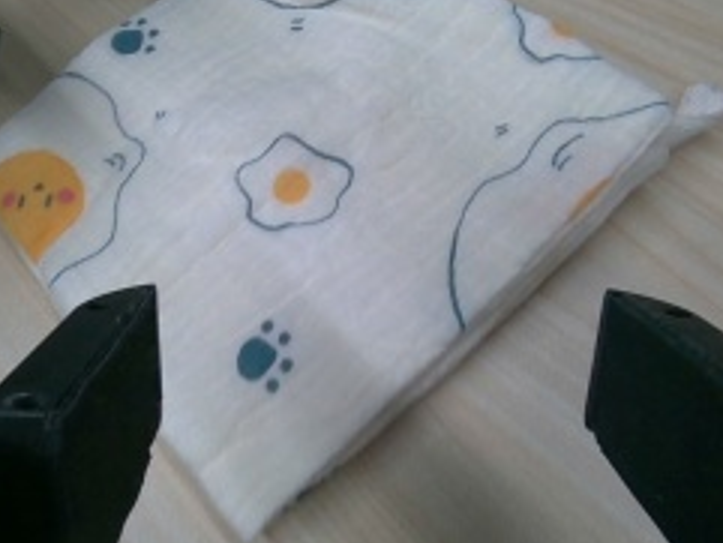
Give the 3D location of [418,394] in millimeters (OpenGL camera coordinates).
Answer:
(13, -30, -158)

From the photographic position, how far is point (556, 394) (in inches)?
6.36

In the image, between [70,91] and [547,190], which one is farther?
[70,91]

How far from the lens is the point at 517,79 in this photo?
17.9 cm

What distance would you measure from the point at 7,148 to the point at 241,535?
0.14m

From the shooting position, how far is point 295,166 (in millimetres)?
179

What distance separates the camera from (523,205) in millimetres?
165

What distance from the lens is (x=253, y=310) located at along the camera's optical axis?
0.16 metres

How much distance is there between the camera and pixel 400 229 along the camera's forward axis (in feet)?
0.55

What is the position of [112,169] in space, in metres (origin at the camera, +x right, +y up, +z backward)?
(-0.075, 0.031, -0.191)

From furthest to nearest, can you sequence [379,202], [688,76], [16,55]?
[16,55], [688,76], [379,202]

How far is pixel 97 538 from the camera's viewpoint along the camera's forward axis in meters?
0.07

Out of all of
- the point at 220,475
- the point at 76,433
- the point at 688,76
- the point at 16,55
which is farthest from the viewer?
the point at 16,55

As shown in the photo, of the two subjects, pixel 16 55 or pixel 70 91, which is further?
pixel 16 55

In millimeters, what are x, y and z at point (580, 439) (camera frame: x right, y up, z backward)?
(51, -40, -157)

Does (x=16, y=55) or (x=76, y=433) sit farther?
(x=16, y=55)

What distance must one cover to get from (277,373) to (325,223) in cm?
4.2

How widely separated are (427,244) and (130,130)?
10.0cm

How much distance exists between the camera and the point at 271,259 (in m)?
0.17

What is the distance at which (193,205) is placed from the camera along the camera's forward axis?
17.9cm

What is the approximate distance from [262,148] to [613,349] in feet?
0.39

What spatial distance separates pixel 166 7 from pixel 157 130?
52 mm

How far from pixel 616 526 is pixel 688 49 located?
0.450ft
